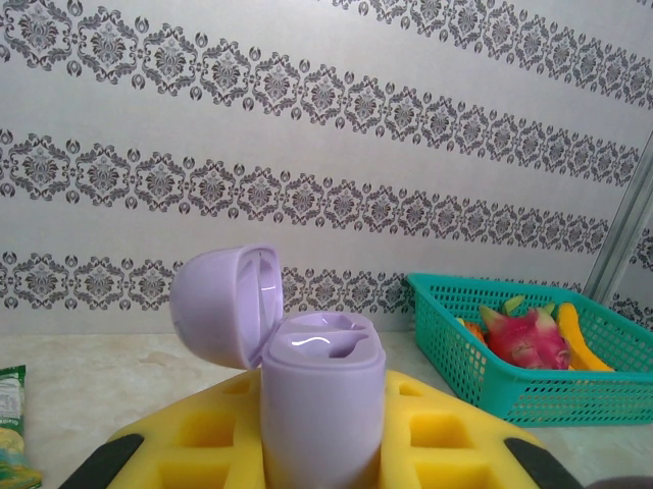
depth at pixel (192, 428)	2.8 in.
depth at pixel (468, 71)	21.9 in.
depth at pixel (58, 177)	17.1 in.
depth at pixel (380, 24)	19.4 in.
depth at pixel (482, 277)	27.5 in.
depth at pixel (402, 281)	25.3 in.
